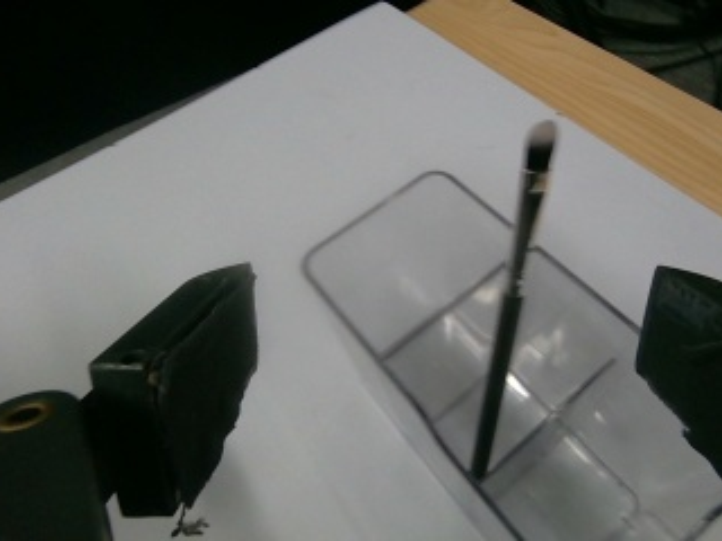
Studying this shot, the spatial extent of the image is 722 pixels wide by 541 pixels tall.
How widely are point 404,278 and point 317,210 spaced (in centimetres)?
12.5

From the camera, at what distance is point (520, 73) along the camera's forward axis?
0.37 meters

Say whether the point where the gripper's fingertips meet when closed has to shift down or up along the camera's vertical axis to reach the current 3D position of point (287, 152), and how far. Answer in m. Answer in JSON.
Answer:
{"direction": "up", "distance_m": 0.086}

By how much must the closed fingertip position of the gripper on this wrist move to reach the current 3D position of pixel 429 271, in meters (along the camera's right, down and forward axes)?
(0.010, -0.006, 0.080)

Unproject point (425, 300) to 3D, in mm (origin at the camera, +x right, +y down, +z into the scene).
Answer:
(27, 13, 202)

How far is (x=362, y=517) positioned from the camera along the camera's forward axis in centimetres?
20.9

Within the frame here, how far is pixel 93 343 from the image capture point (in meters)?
0.28

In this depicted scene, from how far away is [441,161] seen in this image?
30.7 cm

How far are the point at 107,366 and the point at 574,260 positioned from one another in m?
0.24

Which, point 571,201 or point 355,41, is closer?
point 571,201

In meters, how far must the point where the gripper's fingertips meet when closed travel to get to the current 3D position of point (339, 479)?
0.14

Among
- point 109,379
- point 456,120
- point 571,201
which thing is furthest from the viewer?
point 456,120

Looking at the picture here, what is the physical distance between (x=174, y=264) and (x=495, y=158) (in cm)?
20.4

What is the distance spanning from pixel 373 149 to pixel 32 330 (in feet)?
0.74

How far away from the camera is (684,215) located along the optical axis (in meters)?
0.26

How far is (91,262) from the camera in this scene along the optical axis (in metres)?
0.31

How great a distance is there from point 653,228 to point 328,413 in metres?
0.20

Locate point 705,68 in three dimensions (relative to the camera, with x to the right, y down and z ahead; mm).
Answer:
(862, -507, 1157)

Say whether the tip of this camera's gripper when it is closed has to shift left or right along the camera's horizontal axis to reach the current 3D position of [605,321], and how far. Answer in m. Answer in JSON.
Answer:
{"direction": "right", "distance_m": 0.054}

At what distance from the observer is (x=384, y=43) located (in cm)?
38.1

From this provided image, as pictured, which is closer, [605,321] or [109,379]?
[109,379]

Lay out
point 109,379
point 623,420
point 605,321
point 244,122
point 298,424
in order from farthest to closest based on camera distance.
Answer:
point 244,122 > point 298,424 > point 623,420 > point 605,321 > point 109,379

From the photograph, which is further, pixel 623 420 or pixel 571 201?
pixel 571 201

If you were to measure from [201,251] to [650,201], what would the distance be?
0.859 feet

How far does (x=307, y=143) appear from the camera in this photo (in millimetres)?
335

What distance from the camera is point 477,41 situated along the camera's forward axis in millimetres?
393

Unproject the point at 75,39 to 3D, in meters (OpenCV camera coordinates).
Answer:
(-0.351, -0.286, 0.630)
